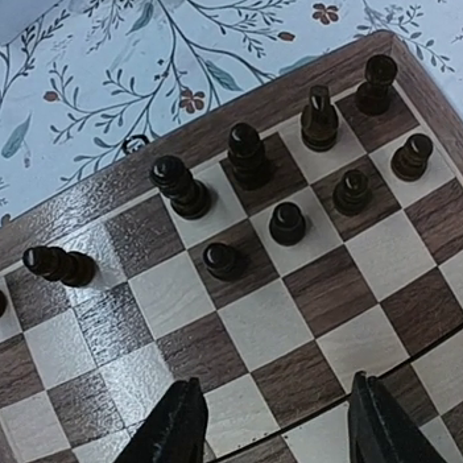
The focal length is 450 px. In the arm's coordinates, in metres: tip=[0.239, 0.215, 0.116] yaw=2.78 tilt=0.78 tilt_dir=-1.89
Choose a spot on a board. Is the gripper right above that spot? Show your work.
Board: at (388, 290)
Spot straight below the gripper: (283, 364)
Offset right in the picture ≈ 0.045 m
Offset up in the picture ≈ 0.029 m
Picture right, in the arm's axes = (cos(yaw), sin(yaw)) = (cos(2.78), sin(2.78)) = (-0.935, 0.354)
Picture up, in the arm's axes = (-sin(yaw), cos(yaw)) = (-0.354, -0.935)
Move = offset right · picture right + offset up · picture up = 0.045 · (-0.935, 0.354) + 0.029 · (-0.354, -0.935) = (-0.052, -0.011) m
Target = tip + move = (0.239, 0.215) + (-0.052, -0.011) = (0.187, 0.204) m
Distance to move = √((-0.052)² + (-0.011)²) = 0.053 m
Lined up (within 0.02 m)? 0.053 ≥ 0.02, so no
